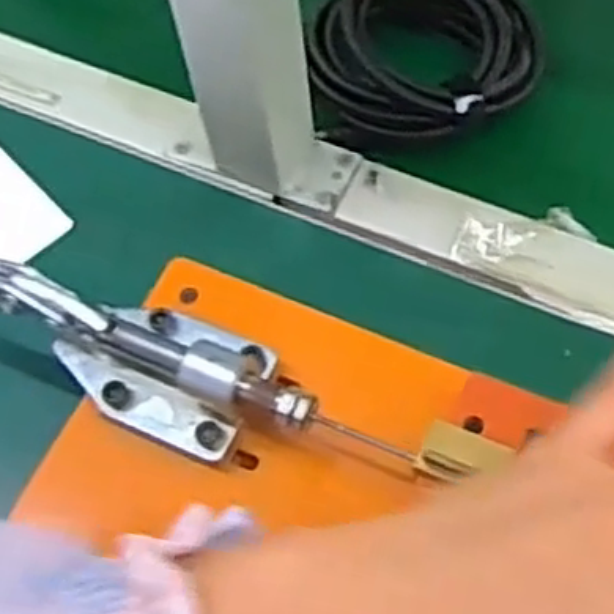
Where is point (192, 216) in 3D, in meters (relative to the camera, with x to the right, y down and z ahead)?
(-0.057, -0.045, 0.530)

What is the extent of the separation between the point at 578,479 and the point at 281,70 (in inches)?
10.52

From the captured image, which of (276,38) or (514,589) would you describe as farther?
(276,38)

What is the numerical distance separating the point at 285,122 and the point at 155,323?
0.485ft

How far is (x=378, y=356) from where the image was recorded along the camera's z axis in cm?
38.9

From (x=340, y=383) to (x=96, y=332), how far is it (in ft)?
0.303

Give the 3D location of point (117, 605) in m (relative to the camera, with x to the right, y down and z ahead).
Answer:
(-0.053, 0.084, 0.284)

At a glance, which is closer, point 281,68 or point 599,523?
point 599,523

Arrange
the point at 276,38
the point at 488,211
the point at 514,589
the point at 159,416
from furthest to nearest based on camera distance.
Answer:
the point at 488,211 → the point at 276,38 → the point at 159,416 → the point at 514,589

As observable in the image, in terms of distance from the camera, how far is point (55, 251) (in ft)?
1.764

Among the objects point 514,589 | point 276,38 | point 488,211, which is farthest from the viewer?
point 488,211

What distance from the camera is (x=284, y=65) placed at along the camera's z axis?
0.479 meters

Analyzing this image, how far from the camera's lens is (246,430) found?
1.275 ft

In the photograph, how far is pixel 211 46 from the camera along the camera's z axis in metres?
0.452

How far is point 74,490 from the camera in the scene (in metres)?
0.385

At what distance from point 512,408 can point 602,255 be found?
0.580 feet

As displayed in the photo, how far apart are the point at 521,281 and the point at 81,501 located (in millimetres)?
236

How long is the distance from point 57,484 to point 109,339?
0.190 ft

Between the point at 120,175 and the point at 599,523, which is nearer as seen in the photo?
the point at 599,523

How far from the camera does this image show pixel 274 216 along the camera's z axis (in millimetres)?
520

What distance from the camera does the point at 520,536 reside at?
0.272m

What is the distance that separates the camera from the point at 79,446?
39.1 cm

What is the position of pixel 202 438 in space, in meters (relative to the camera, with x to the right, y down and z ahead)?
(-0.038, 0.049, 0.377)
